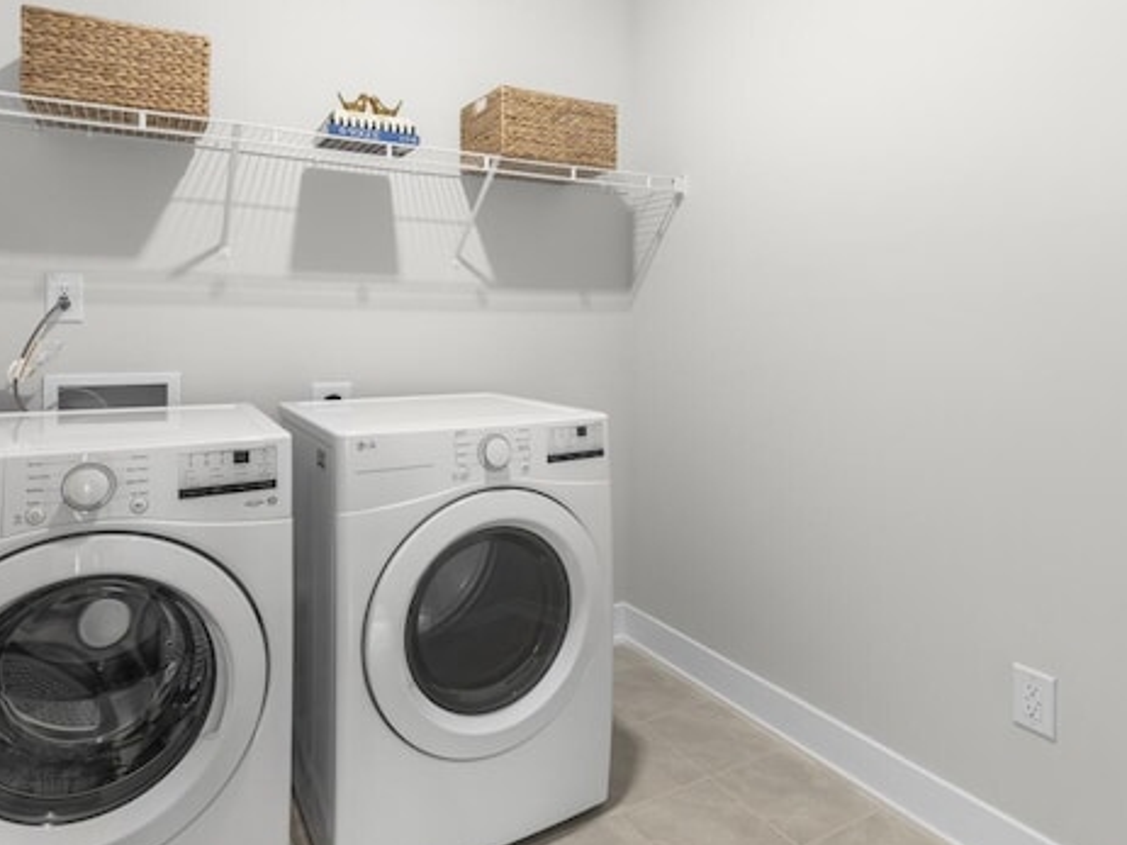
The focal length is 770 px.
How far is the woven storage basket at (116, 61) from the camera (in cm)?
158.4
